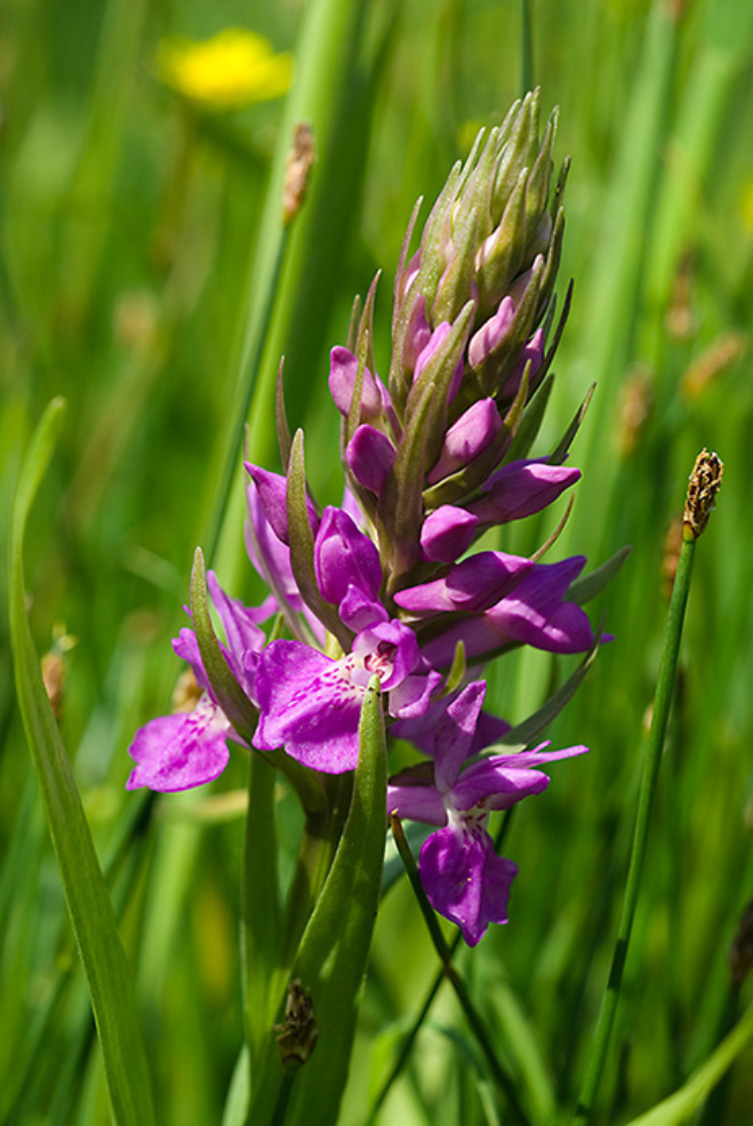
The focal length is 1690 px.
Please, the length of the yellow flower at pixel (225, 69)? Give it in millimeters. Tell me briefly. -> Roughly 25 millimeters.
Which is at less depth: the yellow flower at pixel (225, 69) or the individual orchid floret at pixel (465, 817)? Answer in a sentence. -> The individual orchid floret sits closer.
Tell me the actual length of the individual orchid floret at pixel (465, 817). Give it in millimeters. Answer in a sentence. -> I'd say 20 millimeters.
